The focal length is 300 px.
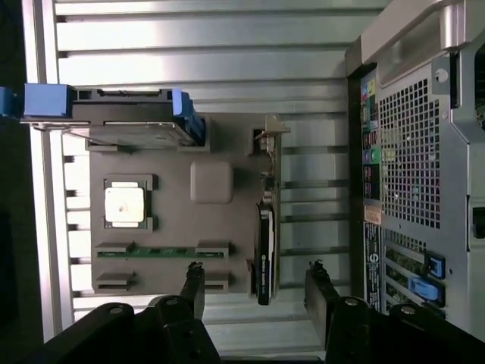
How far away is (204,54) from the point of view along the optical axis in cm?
34.2

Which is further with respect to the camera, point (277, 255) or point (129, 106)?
point (277, 255)

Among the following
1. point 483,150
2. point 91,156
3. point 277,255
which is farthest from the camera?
point 91,156

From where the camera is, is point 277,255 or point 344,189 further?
point 344,189

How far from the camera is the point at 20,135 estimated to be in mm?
1196

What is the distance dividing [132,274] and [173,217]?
0.080 meters

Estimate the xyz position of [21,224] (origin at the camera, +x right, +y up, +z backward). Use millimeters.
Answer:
(-900, -158, -1205)

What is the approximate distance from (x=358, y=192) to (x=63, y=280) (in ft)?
1.169

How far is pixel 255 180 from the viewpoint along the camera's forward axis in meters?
0.343

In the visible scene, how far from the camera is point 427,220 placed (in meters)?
0.223

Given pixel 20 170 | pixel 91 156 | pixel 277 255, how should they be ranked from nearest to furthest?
1. pixel 277 255
2. pixel 91 156
3. pixel 20 170

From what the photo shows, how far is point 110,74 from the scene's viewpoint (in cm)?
34.2

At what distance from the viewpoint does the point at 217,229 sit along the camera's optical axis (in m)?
0.344

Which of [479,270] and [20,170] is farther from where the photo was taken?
[20,170]

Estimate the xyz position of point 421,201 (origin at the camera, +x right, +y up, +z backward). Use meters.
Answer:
(0.140, -0.012, -0.231)

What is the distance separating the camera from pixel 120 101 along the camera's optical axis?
19.0cm

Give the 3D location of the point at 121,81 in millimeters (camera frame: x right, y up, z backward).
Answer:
(-139, 120, -342)

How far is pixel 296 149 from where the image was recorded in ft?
1.139

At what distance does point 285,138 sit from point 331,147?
56 millimetres

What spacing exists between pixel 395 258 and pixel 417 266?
5.9 centimetres

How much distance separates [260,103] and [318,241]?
0.575 ft

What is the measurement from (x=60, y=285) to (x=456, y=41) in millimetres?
439

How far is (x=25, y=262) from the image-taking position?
47.61 inches
